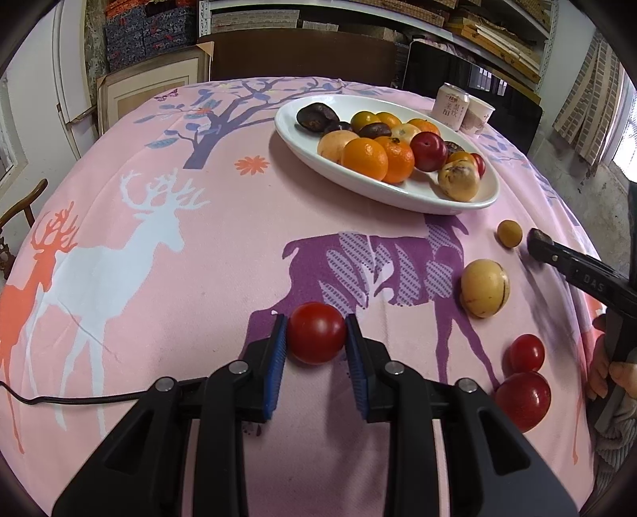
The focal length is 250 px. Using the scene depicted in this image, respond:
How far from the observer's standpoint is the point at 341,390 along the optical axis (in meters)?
0.112

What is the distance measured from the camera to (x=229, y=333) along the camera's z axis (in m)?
0.123

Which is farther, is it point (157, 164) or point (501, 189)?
point (501, 189)

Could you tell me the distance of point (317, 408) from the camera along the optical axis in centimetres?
10.6

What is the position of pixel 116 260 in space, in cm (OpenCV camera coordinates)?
(-14.2, -0.1, 13.4)

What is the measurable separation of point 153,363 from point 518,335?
25.0 centimetres

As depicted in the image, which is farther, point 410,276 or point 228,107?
point 228,107

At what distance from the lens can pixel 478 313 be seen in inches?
5.35

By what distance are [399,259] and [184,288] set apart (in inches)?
5.67

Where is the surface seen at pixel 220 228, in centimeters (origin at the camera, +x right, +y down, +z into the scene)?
(-6.7, -2.4, 16.6)

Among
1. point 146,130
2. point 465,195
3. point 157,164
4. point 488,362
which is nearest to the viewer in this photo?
point 488,362

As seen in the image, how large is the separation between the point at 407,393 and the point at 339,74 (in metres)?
1.193

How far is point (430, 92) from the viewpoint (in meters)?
1.969

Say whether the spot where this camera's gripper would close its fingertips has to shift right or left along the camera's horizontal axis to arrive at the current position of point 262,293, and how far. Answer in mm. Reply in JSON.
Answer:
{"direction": "left", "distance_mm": 31}

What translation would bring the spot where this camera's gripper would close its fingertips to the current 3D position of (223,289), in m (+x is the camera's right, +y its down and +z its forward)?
(-0.054, -0.018, 0.008)

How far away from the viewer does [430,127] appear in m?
0.232

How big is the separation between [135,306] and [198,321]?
4.6cm

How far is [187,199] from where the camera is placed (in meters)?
0.180

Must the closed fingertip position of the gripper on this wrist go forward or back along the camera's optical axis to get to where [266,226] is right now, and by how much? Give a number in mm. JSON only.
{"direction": "forward", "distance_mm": 40}

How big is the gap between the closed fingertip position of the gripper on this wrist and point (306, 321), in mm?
25

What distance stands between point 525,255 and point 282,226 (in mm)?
250

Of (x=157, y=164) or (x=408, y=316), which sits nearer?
(x=408, y=316)

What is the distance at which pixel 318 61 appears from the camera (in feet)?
2.641

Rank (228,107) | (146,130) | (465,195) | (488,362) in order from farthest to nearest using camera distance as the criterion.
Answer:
(228,107) > (146,130) > (465,195) > (488,362)

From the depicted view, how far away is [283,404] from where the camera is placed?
0.105 m

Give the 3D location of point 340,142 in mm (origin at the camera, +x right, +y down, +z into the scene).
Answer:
(21, -99, 186)

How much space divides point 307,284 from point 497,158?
0.443m
